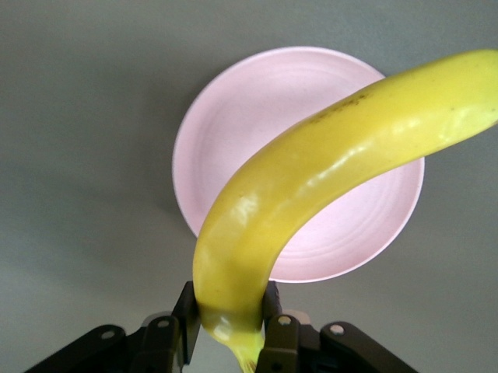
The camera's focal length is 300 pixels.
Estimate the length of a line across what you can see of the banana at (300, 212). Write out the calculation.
True span ≈ 15.0 cm
Edges: (200, 316), (456, 54)
Apparent span = √((456 - 200)² + (316 - 54)²) = 366 px
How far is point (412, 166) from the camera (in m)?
0.23
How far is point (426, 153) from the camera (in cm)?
11.0
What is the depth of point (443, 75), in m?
0.11
